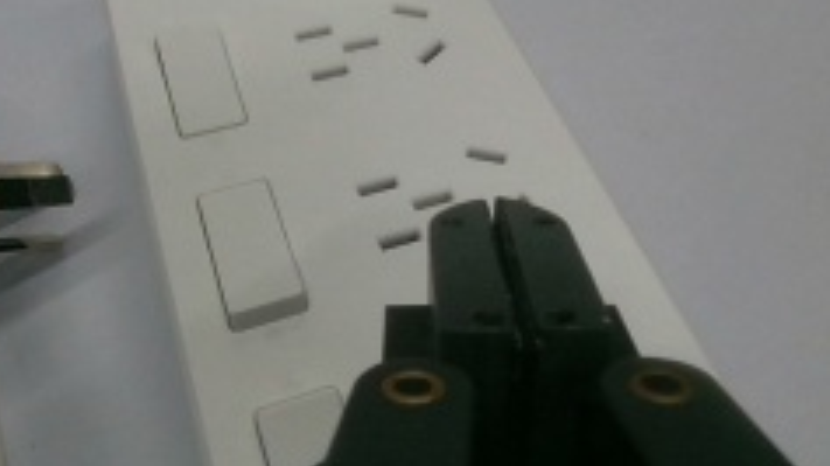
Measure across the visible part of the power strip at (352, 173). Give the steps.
True size: about 8.3 cm
Endpoints: (155, 235), (550, 112)
Size in pixels = sqrt((550 - 155)^2 + (235 - 112)^2) = 414 px
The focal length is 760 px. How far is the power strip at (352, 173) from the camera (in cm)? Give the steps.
Depth = focal length * true size / size in pixels = 760 * 8.3 / 414 = 15.2 cm
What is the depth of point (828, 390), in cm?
15.6
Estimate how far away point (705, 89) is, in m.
0.201
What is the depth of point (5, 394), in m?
0.145
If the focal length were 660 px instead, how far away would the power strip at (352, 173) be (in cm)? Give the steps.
Depth = focal length * true size / size in pixels = 660 * 8.3 / 414 = 13.2 cm
